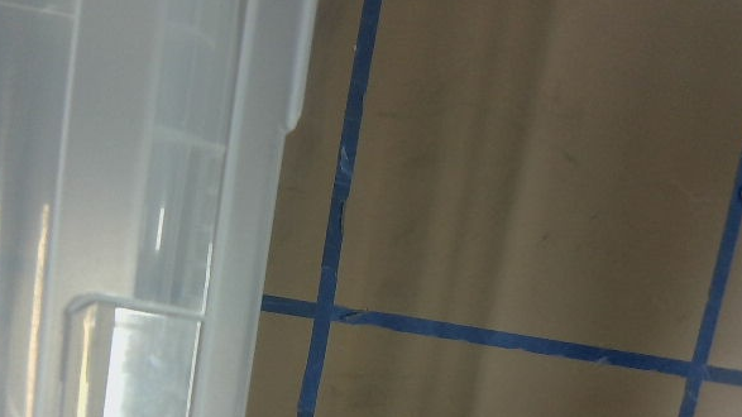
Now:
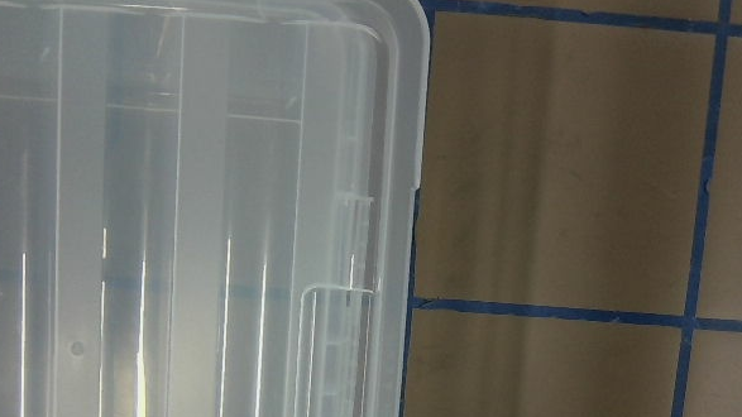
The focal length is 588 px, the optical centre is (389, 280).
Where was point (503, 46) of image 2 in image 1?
out of view
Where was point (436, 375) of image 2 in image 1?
[356, 414]
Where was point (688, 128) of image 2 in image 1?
[728, 110]
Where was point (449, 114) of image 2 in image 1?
[405, 53]
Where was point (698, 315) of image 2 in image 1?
[710, 362]
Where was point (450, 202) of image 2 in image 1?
[396, 179]
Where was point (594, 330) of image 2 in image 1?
[573, 371]
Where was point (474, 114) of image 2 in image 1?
[440, 57]
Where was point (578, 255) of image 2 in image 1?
[562, 269]
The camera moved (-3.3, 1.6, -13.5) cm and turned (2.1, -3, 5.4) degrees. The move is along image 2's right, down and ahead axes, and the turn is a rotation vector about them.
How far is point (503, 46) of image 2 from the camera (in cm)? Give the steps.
Match in image 1: out of view, so can't triangulate
Depth ≈ 46.5 cm
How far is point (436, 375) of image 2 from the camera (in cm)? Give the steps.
Match in image 1: (356, 414)
Lens distortion: small
Corrected for the turn = (356, 414) rotated by (-2.1, 3, -5.4) degrees = (400, 438)
Parallax in y = 438 - 375 = 63 px
Pixels from centre = 438 - 280 = 158 px
Depth = (focal length * move down - pixels from centre * move ahead) / parallax = (588 * 1.6 - 158 * (-13.5)) / 63 = (940.8 - (-2133)) / 63 = 3073.8 / 63 = 48.8 cm
